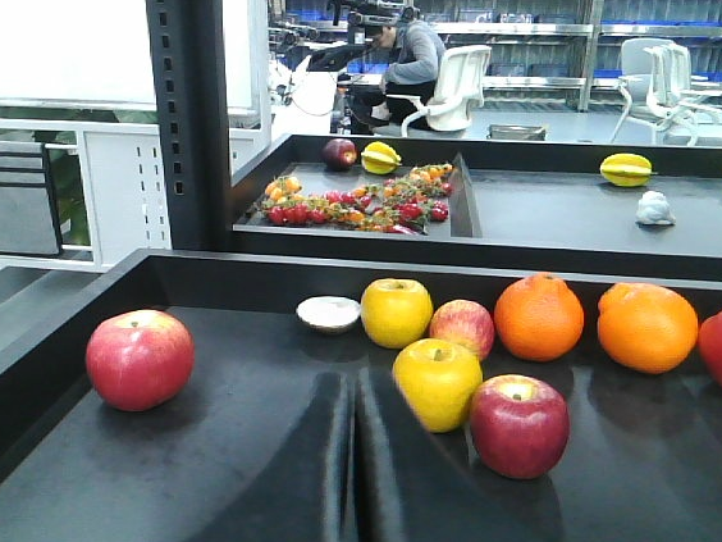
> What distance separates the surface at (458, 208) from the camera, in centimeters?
Around 120.0 cm.
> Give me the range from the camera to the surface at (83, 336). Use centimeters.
It's roughly 64.6 cm from the lens.
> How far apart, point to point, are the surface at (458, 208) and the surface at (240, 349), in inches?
I'd say 24.3 in.
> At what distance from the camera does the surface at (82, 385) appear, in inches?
Roughly 24.8 in.
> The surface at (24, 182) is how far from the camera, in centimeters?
The camera is 204.5 cm from the surface at (24, 182).
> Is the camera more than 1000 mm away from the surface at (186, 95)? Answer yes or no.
no
